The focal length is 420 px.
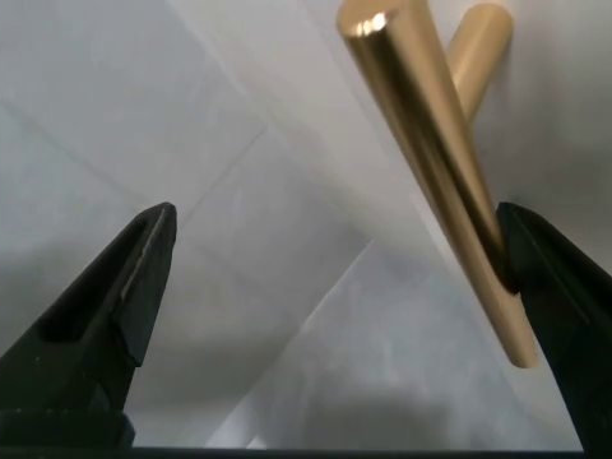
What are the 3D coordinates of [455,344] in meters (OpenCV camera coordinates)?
(0.247, 0.190, 0.686)

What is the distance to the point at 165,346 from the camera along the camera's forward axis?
2.339 feet

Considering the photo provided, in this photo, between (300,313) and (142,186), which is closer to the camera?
(142,186)

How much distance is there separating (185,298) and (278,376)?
0.296 m

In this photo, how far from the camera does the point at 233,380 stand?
0.841 meters

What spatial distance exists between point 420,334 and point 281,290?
26.3 cm

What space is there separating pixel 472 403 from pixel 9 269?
0.669 meters

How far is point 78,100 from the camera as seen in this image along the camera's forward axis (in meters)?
0.469

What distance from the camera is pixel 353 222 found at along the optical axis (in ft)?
2.664

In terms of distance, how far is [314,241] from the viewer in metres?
0.778

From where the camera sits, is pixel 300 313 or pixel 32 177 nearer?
pixel 32 177

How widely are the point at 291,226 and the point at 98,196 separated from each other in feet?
1.025

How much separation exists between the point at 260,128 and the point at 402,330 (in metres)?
0.434

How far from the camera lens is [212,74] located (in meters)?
0.531

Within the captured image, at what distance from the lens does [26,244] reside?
0.517 m

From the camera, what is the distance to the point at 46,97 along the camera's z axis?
0.452 meters

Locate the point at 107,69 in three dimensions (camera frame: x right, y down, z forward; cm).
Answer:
(-22.4, -18.1, 47.0)

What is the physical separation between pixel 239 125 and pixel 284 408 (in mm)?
546

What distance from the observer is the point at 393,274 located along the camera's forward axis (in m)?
0.820

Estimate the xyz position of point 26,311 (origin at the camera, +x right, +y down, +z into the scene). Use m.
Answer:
(-0.378, 0.111, 0.560)

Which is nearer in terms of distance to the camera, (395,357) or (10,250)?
(10,250)
